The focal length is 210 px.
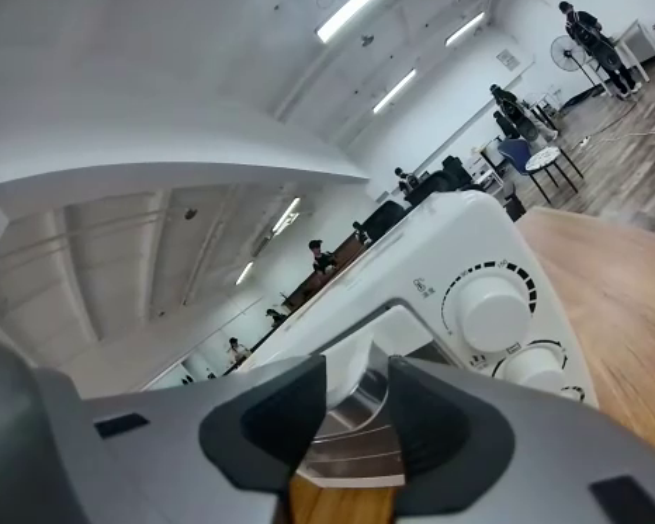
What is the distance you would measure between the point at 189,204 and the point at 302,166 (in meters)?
2.105

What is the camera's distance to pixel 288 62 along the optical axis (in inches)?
84.95

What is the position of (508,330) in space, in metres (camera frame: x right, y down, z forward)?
(0.086, 0.035, 0.079)

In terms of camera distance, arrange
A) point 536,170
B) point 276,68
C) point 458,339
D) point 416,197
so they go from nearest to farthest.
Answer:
point 458,339 < point 416,197 < point 536,170 < point 276,68

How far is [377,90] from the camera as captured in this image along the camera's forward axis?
11.992 ft

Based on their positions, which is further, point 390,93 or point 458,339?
point 390,93

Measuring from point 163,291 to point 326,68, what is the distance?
5453mm

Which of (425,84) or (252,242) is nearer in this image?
(425,84)

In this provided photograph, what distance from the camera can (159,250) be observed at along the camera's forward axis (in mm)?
3365

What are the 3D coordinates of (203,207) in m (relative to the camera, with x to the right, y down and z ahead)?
(-2.188, -0.934, 3.453)

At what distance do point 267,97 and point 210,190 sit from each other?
67.32 inches

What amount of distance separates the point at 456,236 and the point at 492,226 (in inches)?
0.74

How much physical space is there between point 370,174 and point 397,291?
520.1 cm

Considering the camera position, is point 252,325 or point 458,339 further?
point 252,325

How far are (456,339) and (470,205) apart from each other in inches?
2.93

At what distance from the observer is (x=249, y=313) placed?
19.286 ft

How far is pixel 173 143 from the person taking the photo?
1.115 meters

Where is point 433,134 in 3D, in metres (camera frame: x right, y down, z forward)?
(2.321, -2.902, 3.957)

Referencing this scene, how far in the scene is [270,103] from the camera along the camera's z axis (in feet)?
8.593

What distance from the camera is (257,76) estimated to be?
6.888ft

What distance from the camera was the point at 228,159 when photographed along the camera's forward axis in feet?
4.683

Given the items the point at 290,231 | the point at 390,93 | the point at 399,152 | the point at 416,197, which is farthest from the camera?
the point at 290,231

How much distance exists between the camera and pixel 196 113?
1.502 meters
